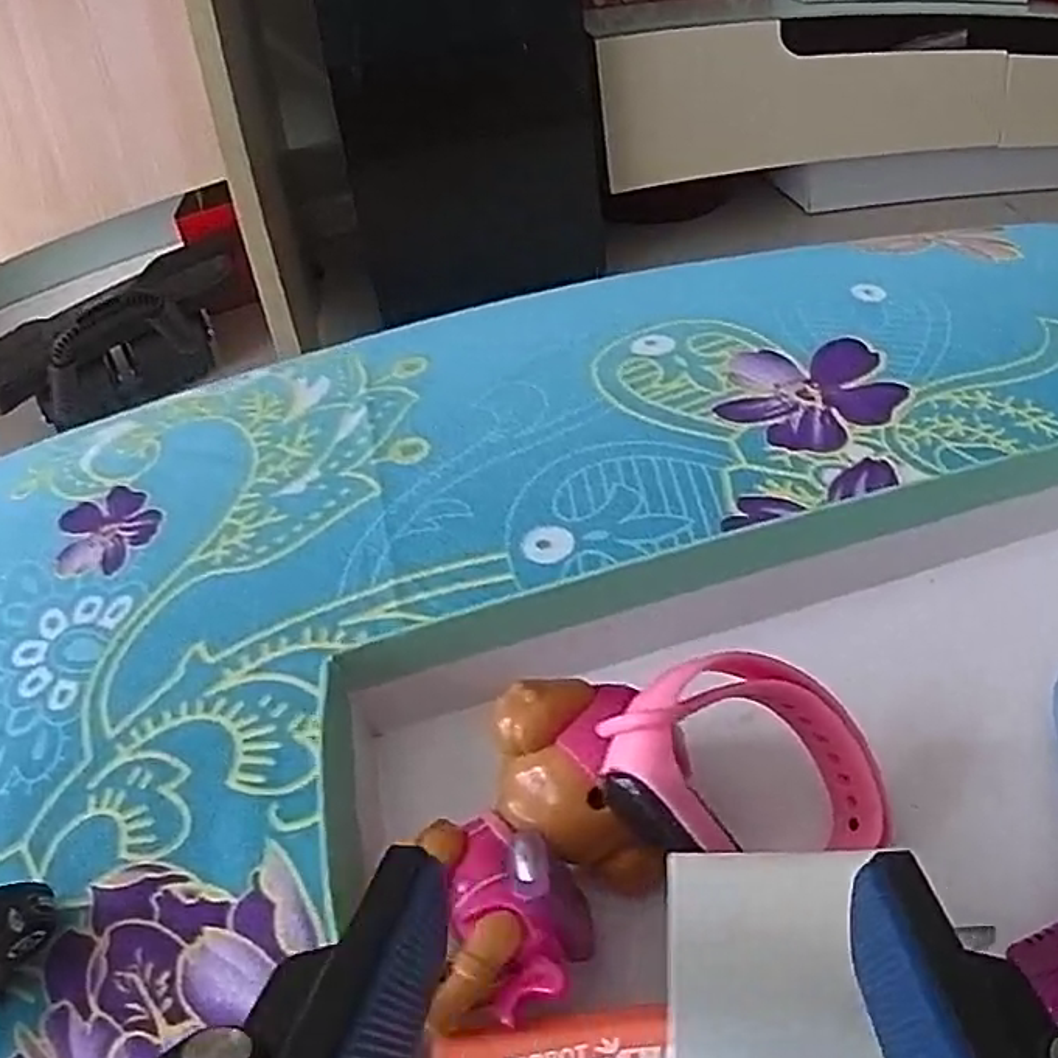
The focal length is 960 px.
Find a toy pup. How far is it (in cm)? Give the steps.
Position in the image: (515, 864)
Endpoints: (531, 680), (550, 1000)
Span in the image = sqrt((550 - 531)^2 + (1000 - 680)^2) = 321 px
Physical span ≈ 6.3 cm
Depth = focal length * physical span / span in the image = 960 * 6.3 / 321 = 18.8 cm
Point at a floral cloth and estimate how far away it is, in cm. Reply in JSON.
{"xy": [58, 668], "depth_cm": 25.3}
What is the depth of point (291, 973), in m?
0.086
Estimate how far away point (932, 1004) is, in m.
0.083
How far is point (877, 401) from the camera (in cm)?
31.1
